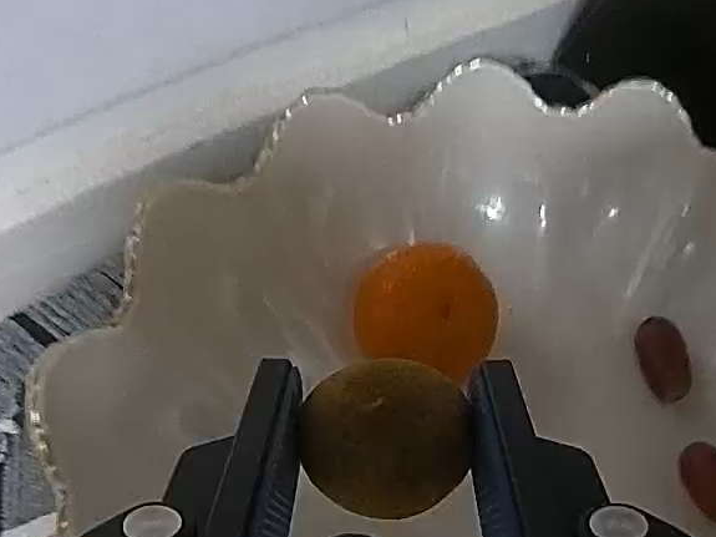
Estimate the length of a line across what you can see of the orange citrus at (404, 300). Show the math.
Actual size: about 4.7 cm
Edge pixels: (354, 286), (498, 328)
Size in the image = sqrt((498 - 354)^2 + (328 - 286)^2) = 150 px
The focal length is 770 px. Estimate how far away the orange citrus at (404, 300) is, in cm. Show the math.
Depth = focal length * actual size / size in the image = 770 * 4.7 / 150 = 24.1 cm
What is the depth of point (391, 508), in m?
0.11
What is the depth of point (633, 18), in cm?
30.9
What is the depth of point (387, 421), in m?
0.10
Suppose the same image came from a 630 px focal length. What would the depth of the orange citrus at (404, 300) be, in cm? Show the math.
Depth = focal length * actual size / size in the image = 630 * 4.7 / 150 = 19.7 cm
